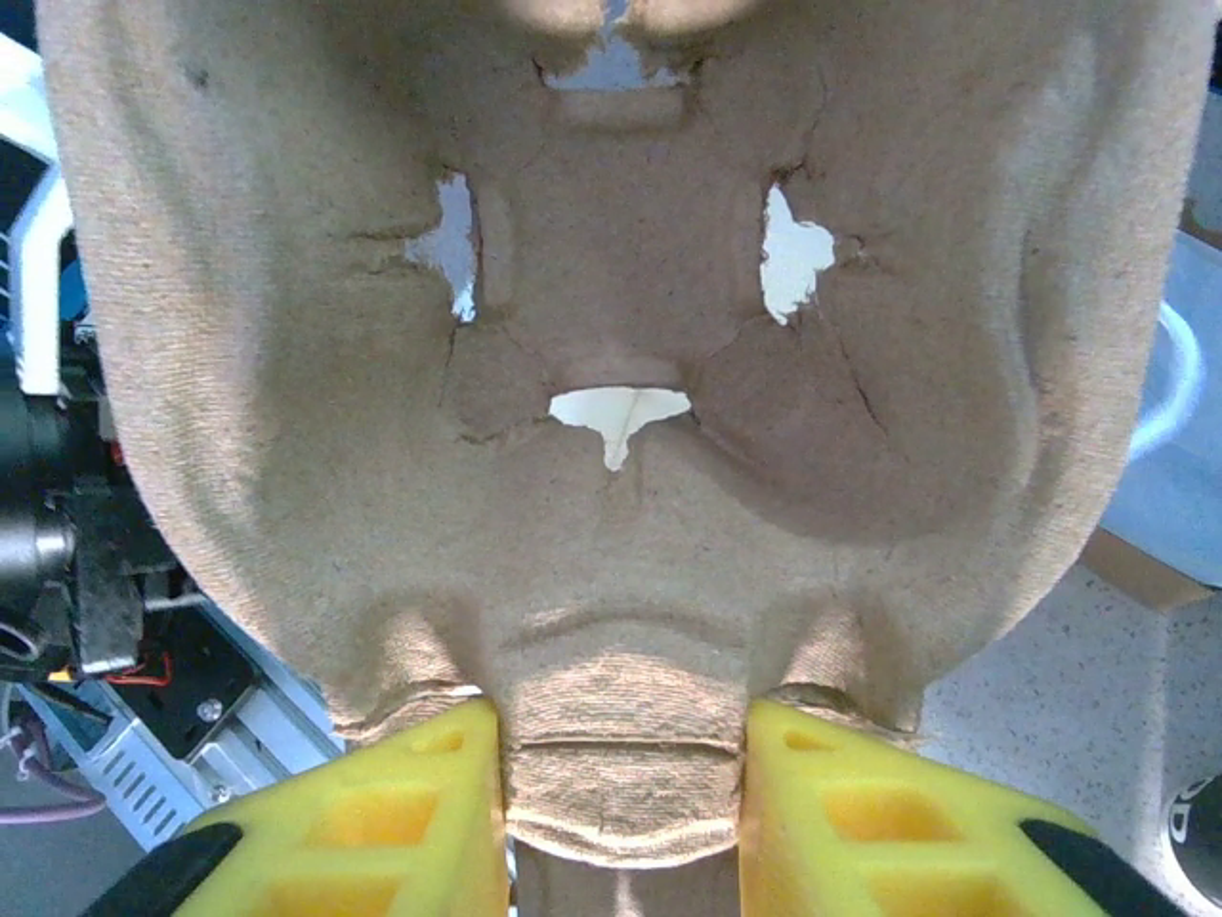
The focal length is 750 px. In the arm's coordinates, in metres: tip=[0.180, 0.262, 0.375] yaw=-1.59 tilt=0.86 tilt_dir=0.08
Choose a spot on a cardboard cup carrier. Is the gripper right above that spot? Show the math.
Cardboard cup carrier: at (611, 287)
Spot straight below the gripper: (624, 743)
Error right in the image ≈ 0.000 m
Error up in the image ≈ 0.063 m
Image right, in the arm's axes = (cos(yaw), sin(yaw)) = (cos(-1.59), sin(-1.59)) = (-0.019, -1.000)
Image up, in the arm's axes = (-sin(yaw), cos(yaw)) = (1.000, -0.019)
Move = error right × image right + error up × image up = 0.000 × (-0.019, -1.000) + 0.063 × (1.000, -0.019) = (0.063, -0.001) m
Goal = tip + move = (0.180, 0.262) + (0.063, -0.001) = (0.243, 0.261) m
Distance to move = √(0.063² + (-0.001)²) = 0.063 m
Lined up (within 0.02 m)? 0.063 ≥ 0.02, so no
